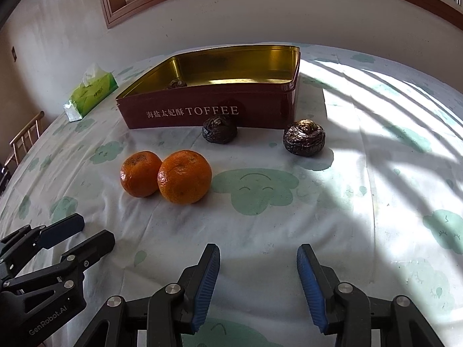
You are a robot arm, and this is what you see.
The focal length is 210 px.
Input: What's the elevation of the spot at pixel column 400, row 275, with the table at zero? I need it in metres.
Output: 0.000
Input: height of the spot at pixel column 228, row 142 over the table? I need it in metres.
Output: 0.000
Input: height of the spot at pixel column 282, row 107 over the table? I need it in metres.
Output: 0.025
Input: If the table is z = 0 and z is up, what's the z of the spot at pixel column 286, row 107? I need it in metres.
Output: 0.024
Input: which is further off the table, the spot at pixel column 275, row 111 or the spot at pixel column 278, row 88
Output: spot at pixel column 278, row 88
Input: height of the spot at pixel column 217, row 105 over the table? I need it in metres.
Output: 0.026
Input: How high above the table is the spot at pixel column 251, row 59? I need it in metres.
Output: 0.022
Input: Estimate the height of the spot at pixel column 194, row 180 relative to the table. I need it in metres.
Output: 0.024
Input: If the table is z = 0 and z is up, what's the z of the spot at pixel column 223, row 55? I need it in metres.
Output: 0.033
